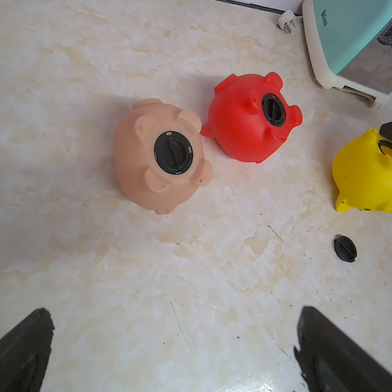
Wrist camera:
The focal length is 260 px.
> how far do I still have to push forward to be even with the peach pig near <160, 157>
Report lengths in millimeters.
177
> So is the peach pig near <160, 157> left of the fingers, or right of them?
left
